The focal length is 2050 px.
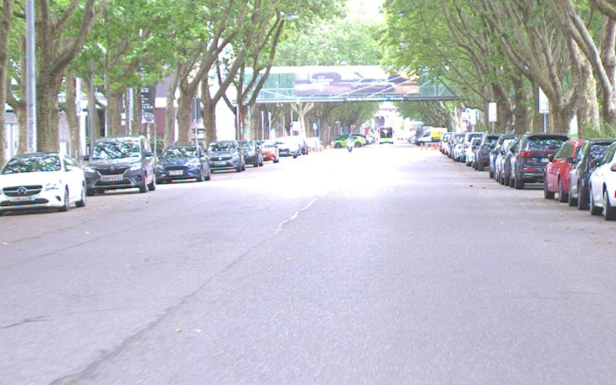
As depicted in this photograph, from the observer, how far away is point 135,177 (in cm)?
6123

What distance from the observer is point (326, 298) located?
1920 cm

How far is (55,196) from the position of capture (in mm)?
47524

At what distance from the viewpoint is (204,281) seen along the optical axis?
69.5 ft

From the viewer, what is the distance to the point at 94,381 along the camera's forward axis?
41.5 feet

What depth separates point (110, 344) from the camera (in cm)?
1501
